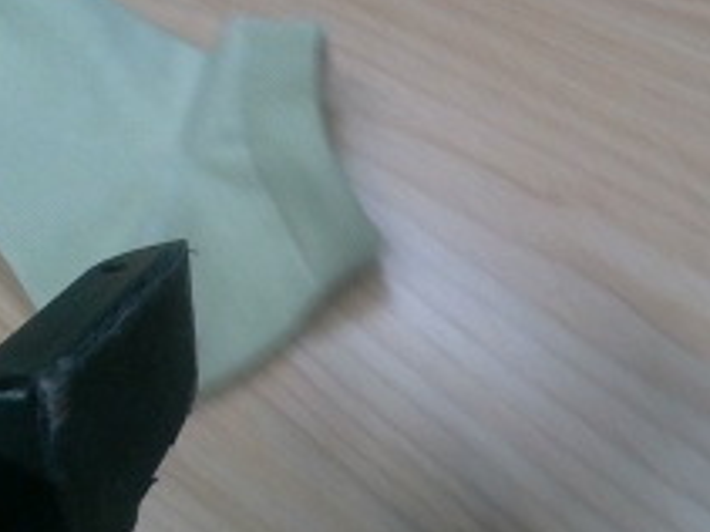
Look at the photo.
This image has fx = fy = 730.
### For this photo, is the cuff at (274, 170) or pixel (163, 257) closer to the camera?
Pixel (163, 257).

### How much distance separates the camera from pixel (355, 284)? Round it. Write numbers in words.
Seventeen centimetres.

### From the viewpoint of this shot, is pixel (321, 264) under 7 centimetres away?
No.

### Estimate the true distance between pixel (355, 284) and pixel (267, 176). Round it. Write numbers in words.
Three centimetres.

